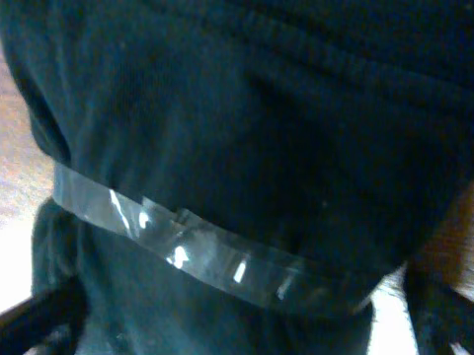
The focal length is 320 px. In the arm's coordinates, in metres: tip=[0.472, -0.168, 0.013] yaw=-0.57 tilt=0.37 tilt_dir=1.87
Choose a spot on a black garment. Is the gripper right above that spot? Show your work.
Black garment: pixel (297, 117)
Spot straight below the gripper: (231, 293)
Offset right in the picture ≈ 0.018 m
Offset up in the picture ≈ 0.050 m
Picture right, in the arm's axes = (cos(yaw), sin(yaw)) = (cos(-0.57), sin(-0.57)) = (0.842, -0.540)
Picture up, in the arm's axes = (-sin(yaw), cos(yaw)) = (0.540, 0.842)
Move = offset right × picture right + offset up × picture up = 0.018 × (0.842, -0.540) + 0.050 × (0.540, 0.842) = (0.042, 0.032) m
Goal = tip + move = (0.472, -0.168) + (0.042, 0.032) = (0.514, -0.136) m
Length of the move = √(0.042² + 0.032²) = 0.053 m
Lined up (within 0.02 m)? 0.053 ≥ 0.02, so no
